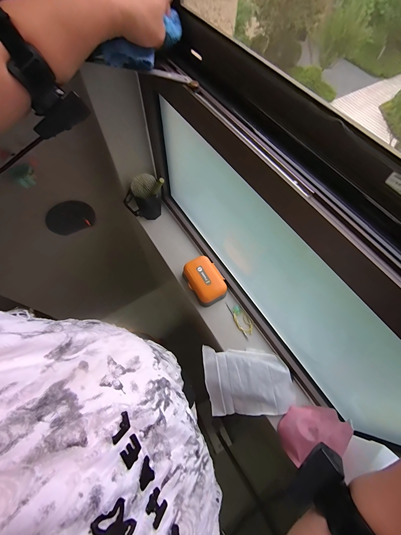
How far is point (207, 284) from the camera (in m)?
0.578
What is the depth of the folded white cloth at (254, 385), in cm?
52.9
